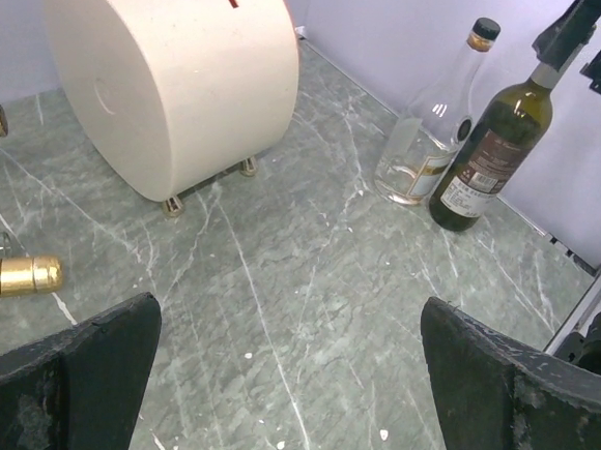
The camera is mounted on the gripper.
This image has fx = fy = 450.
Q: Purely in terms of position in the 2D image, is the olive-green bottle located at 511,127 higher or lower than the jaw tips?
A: higher
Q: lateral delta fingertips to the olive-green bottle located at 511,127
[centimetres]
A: right by 23.1 centimetres
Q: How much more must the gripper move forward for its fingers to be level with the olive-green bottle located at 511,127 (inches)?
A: about 13.5 inches
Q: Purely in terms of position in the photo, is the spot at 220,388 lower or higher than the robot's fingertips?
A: lower
